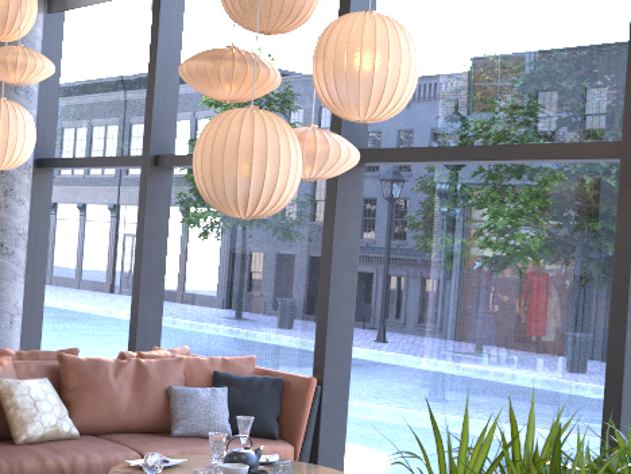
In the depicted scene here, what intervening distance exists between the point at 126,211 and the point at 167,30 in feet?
120

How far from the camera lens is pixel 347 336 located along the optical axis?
22.5 feet

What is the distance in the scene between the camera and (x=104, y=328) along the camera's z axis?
1135 inches

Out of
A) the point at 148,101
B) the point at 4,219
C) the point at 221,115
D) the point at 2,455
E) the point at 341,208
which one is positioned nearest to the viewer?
the point at 221,115

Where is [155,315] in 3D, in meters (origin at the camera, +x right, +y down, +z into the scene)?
(-1.11, 0.55, 8.47)

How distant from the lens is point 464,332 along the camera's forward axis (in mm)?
6185

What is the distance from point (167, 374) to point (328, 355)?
0.89 metres

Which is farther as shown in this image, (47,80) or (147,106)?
(47,80)

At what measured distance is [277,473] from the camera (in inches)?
205

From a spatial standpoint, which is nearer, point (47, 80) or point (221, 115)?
point (221, 115)

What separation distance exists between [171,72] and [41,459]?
3.54m

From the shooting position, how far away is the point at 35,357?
6.76 metres

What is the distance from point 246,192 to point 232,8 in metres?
0.87

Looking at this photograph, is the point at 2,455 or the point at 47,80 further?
the point at 47,80

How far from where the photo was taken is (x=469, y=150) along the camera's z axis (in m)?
6.03

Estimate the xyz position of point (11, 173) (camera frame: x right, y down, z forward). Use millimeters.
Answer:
(-2332, -487, 9446)

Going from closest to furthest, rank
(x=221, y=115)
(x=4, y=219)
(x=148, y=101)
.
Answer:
1. (x=221, y=115)
2. (x=148, y=101)
3. (x=4, y=219)

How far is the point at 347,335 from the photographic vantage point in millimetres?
6849

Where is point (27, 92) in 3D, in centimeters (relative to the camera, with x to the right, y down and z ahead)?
(-223, -112, 952)

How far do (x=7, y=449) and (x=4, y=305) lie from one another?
3788 mm

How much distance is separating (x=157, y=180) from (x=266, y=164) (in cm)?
358

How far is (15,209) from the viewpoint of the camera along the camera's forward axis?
9.49m

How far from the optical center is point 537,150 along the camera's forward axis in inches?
223
